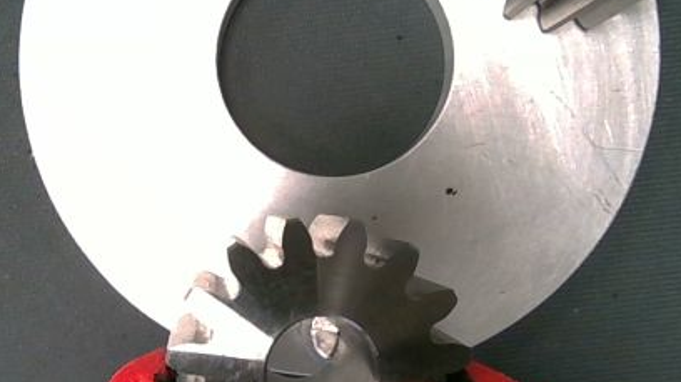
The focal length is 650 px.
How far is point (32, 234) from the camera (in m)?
0.149
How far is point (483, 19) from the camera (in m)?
0.135
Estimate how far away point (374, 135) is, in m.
0.144
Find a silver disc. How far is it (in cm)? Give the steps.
Location: (514, 180)
Endpoints: (22, 54), (654, 89)
Size in pixels = √((654 - 22)² + (89 - 54)²) = 633 px
True size ≈ 13.5 cm
Distance from the camera = focal length × true size / size in pixels = 650 × 13.5 / 633 = 13.9 cm
